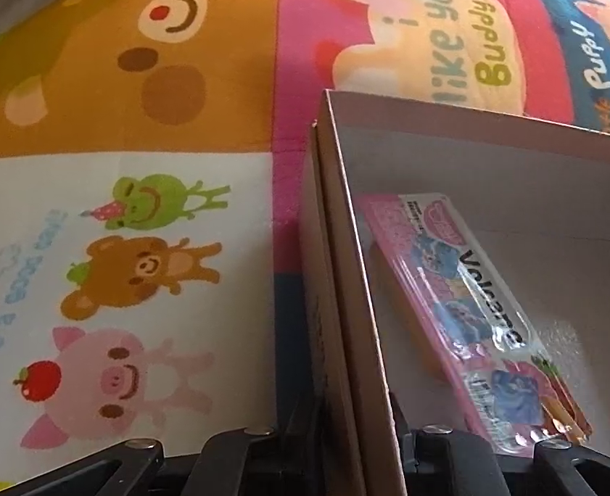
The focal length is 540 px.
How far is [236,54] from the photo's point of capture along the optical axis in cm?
30.3

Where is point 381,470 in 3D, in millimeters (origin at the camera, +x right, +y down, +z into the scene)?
(14, 41, 94)

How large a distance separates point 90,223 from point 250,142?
0.097 meters

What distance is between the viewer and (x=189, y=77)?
295mm

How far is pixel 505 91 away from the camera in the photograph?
32.4cm

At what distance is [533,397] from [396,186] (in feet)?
0.341

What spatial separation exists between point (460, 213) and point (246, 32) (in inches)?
6.77

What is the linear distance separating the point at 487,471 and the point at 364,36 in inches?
11.46

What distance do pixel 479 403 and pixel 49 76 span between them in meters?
0.286

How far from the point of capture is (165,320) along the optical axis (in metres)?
0.201

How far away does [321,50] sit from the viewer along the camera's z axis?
311 millimetres

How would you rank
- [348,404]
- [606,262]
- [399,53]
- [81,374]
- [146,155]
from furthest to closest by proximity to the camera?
[399,53] > [146,155] > [606,262] > [81,374] > [348,404]

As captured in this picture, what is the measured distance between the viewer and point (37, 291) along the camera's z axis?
0.216m

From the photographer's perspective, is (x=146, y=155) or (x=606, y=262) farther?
(x=146, y=155)

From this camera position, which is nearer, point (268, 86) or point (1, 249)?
point (1, 249)

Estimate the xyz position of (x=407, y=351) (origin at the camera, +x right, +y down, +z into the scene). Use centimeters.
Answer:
(3.3, 3.3, 16.9)

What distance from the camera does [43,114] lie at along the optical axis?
27.8 cm

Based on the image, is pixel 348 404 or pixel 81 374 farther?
pixel 81 374

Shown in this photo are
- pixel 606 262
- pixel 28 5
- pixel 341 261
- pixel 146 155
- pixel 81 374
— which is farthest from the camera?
pixel 28 5

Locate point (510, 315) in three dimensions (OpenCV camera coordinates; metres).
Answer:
(0.071, 0.023, 0.177)

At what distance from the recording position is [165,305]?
20.7 cm

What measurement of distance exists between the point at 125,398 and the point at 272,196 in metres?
0.128

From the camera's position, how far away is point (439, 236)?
0.649 ft
